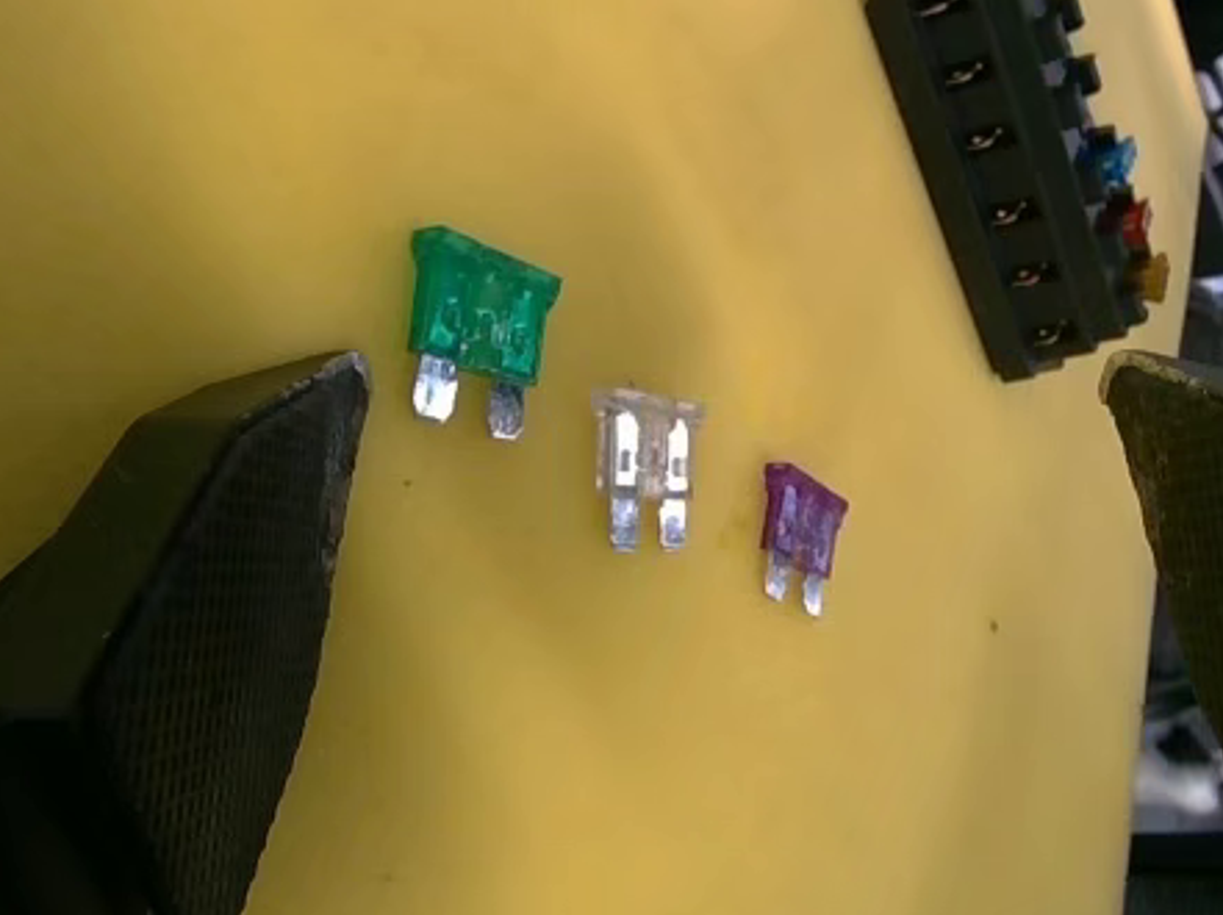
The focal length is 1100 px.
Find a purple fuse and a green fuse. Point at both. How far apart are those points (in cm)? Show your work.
Purple fuse: pixel (802, 519), depth ≈ 15.7 cm
Green fuse: pixel (483, 320), depth ≈ 11.2 cm
Offset in the image plane ≈ 4.9 cm
Depth offset = 15.7 − 11.2 = 4.5 cm
Straight-line distance = √(offset in the image plane² + depth offset²) = √(4.9² + 4.5²) = 6.7 cm
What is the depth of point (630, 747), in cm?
12.1
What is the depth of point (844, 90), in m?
0.209
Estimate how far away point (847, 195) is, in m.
0.198
